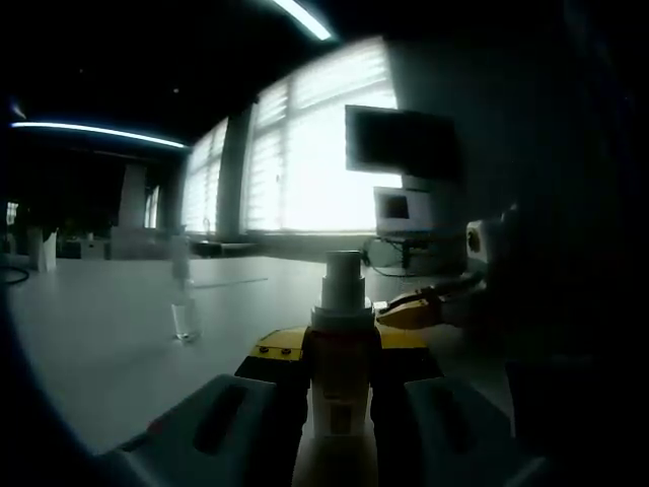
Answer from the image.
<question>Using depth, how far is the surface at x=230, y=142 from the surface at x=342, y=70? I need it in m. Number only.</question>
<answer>1.741</answer>
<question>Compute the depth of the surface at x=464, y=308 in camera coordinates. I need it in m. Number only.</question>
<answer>0.174</answer>
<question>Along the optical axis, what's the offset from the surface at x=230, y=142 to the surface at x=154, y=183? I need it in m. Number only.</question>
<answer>1.436</answer>
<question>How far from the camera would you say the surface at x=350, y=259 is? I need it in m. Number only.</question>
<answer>0.090</answer>
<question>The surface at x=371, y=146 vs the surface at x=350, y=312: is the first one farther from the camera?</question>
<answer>Yes</answer>
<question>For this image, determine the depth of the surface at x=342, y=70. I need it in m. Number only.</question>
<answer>1.594</answer>
